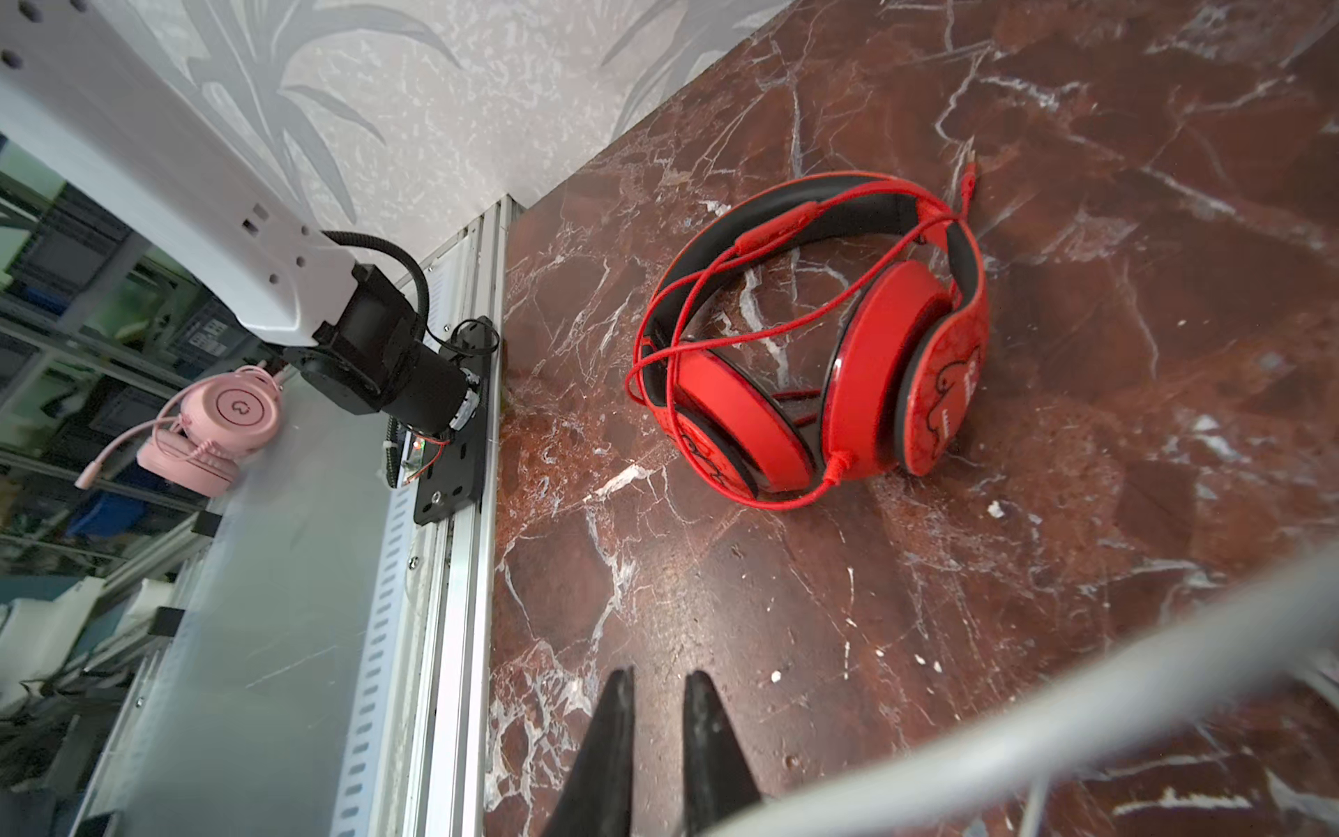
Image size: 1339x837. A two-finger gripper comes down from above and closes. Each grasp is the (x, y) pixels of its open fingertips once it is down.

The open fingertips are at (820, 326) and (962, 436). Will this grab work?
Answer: Yes

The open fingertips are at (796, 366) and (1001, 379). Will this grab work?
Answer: No

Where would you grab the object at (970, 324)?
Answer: [[819, 322], [965, 443]]

